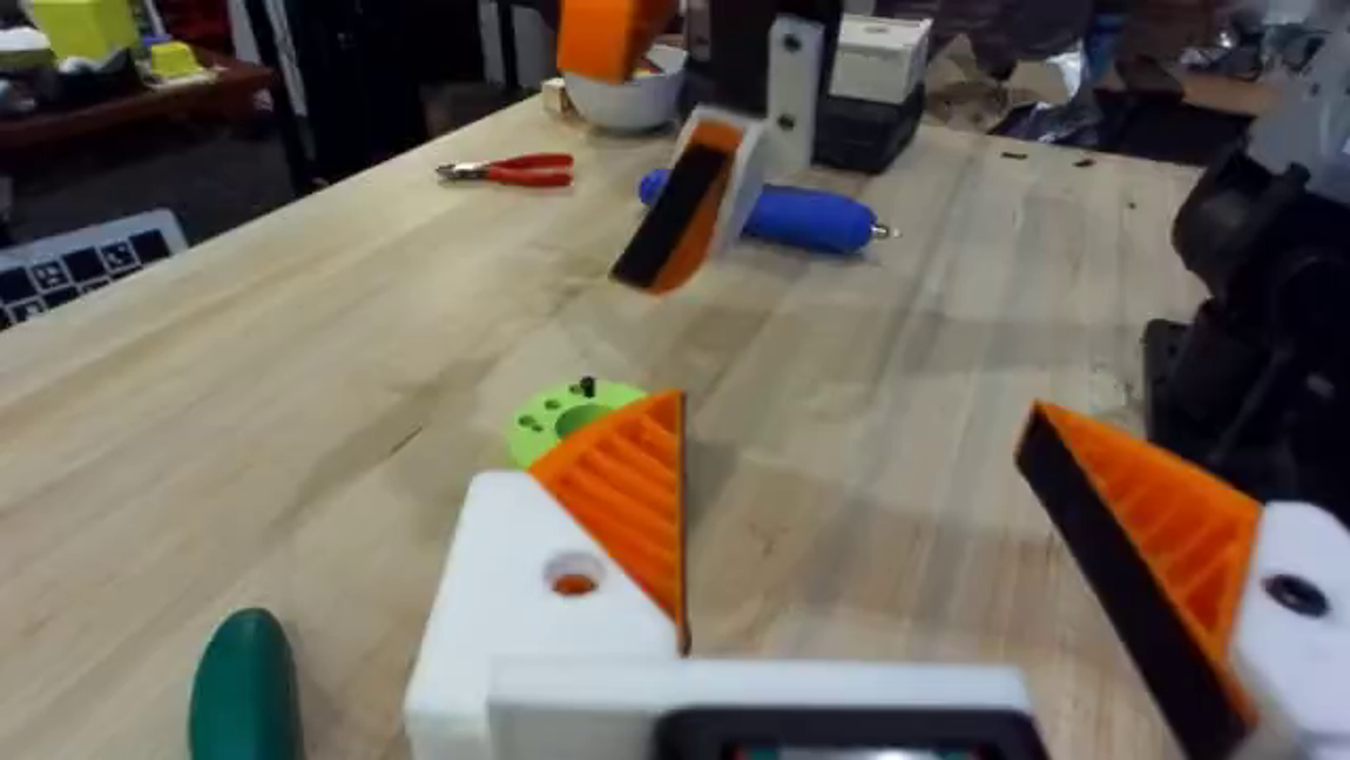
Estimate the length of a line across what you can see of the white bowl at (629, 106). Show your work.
Real size ~ 11.7 cm
Opposite edges: (579, 109), (682, 78)
Size in the image = sqrt((682 - 579)**2 + (109 - 78)**2) = 108 px
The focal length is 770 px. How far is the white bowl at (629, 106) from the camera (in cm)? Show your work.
Distance from the camera = focal length * real size / size in the image = 770 * 11.7 / 108 = 83.4 cm
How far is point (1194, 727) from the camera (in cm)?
15.6
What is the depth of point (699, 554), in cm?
37.4
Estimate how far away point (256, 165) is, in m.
3.204
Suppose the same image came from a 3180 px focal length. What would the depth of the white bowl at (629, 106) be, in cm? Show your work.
Distance from the camera = focal length * real size / size in the image = 3180 * 11.7 / 108 = 344.5 cm
